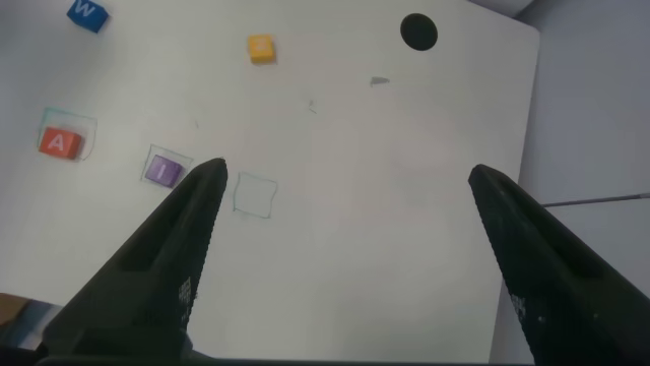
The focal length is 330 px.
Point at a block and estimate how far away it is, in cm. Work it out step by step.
Location: (62, 141)
Endpoints: (56, 156), (64, 130)
Size in pixels = √((64 - 56)² + (156 - 130)²) = 27 px
True size ≈ 3.0 cm
Distance = focal length · true size / size in pixels = 330 · 3.0 / 27 = 36.7 cm
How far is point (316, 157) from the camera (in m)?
0.44
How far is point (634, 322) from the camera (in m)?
0.07
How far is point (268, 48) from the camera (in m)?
0.42
